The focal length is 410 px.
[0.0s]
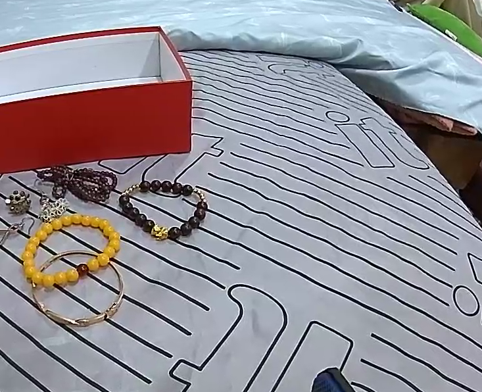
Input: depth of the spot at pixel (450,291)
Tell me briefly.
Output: The depth is 26.1 cm.
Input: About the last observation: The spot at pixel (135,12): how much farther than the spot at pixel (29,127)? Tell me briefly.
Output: 33.3 cm more distance.
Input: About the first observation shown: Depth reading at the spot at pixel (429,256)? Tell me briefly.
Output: Roughly 28.5 cm from the viewpoint.
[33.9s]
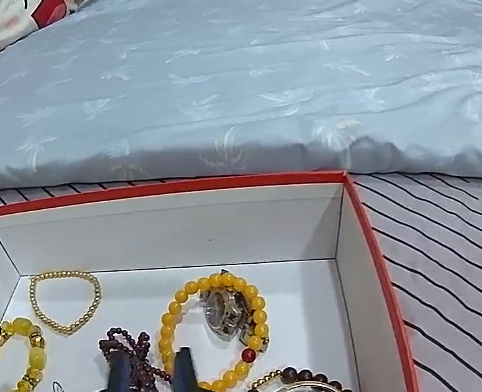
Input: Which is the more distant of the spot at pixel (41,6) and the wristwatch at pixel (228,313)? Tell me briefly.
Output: Farther: the spot at pixel (41,6)
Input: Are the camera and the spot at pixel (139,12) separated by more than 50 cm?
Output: yes
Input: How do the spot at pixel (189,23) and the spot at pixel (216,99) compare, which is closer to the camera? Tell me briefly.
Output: The spot at pixel (216,99) is closer.
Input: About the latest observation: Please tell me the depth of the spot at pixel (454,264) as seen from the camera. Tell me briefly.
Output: Roughly 24.3 cm from the viewpoint.
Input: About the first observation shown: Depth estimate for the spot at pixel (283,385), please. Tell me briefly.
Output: Somewhere near 19.4 cm.
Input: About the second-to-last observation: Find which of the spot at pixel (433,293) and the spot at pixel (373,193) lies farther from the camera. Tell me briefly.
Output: My answer is the spot at pixel (373,193).
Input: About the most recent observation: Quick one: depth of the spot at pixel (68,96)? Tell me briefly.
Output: Estimated at 43.0 cm.
